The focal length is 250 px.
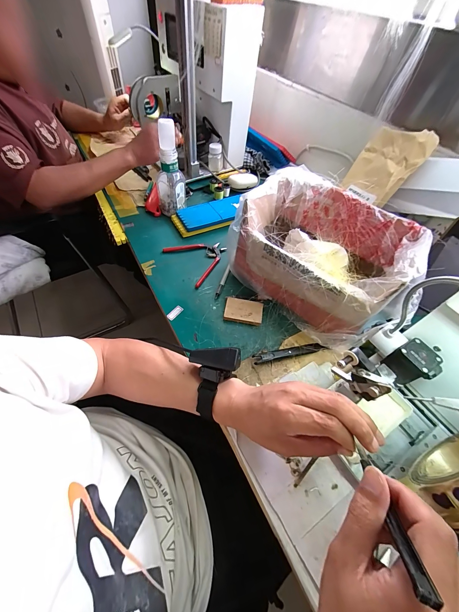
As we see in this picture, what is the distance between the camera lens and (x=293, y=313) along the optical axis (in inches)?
17.99

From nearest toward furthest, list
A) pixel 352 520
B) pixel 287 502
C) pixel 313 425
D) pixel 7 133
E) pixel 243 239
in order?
pixel 352 520
pixel 313 425
pixel 287 502
pixel 243 239
pixel 7 133

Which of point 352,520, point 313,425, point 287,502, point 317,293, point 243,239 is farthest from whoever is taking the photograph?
point 243,239

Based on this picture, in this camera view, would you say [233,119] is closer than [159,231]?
No

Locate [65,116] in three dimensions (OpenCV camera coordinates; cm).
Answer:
(-55.0, -62.8, 78.4)

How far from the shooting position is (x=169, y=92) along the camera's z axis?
0.67 meters

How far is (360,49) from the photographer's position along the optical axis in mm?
630

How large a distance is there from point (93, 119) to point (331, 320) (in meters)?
0.97

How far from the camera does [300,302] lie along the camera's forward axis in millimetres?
431

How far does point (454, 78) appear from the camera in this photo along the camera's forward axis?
2.604 ft

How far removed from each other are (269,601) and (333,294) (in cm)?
58.2

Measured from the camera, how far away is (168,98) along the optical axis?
0.69 m

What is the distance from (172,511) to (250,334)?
0.29 m

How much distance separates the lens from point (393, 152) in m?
0.55

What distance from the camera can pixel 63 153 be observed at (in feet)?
2.17

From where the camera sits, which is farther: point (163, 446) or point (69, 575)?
point (163, 446)

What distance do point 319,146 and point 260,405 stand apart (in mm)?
792

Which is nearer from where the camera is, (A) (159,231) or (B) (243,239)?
(B) (243,239)

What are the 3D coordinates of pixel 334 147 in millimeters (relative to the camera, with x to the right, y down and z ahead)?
(301, -458, 732)

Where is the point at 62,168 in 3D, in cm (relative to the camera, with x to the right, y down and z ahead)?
(-37.5, -30.7, 52.8)

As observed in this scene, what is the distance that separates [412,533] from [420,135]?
64.9 centimetres

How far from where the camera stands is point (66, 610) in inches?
7.14

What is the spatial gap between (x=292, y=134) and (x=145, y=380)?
86.8 cm
